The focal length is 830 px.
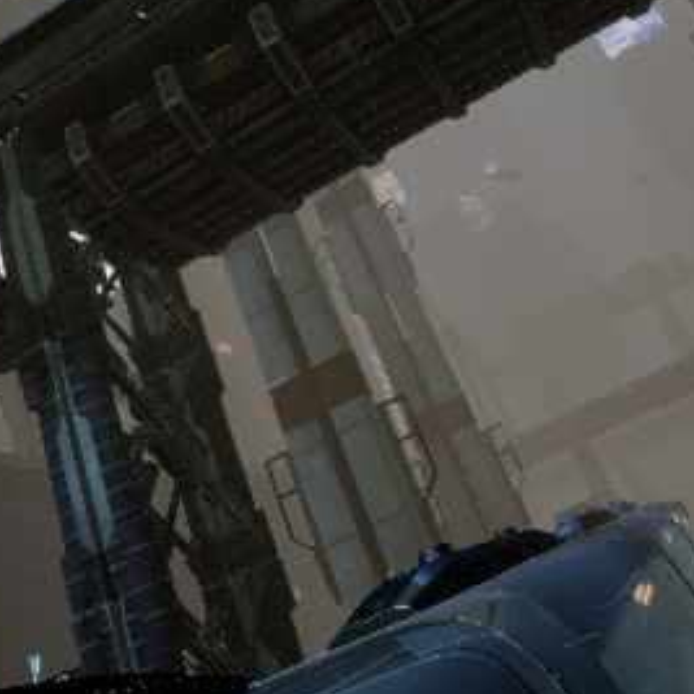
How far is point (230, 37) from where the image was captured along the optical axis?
938 centimetres

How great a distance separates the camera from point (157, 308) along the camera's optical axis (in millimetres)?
12503

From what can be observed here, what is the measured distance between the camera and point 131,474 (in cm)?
938

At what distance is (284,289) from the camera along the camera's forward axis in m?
19.9

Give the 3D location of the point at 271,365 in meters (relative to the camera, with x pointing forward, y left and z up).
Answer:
(19.71, 1.78, -0.29)

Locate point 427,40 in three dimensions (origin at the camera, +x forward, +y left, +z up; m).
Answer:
(9.02, -0.91, 3.51)

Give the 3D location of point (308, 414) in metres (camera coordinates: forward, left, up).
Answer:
(19.18, 0.90, -1.37)

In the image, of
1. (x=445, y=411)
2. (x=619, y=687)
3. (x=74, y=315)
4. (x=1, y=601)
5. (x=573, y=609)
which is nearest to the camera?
(x=619, y=687)

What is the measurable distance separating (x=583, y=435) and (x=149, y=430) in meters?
53.0

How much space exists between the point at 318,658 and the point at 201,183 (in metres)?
34.4

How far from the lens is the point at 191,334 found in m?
12.2

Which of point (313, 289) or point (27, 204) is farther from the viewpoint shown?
point (313, 289)

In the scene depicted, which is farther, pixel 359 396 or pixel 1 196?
pixel 359 396

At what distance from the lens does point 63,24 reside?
9.27 meters

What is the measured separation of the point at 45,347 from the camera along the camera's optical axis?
990 centimetres

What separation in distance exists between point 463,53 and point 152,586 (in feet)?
22.4

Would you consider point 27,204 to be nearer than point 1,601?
Yes

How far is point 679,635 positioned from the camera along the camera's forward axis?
36.1 feet

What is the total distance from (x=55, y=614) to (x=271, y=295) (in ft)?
44.0

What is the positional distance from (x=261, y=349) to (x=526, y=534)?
1171cm

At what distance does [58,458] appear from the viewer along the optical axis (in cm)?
961

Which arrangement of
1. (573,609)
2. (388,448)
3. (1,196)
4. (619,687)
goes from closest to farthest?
(619,687), (1,196), (573,609), (388,448)

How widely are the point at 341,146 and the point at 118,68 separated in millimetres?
2966
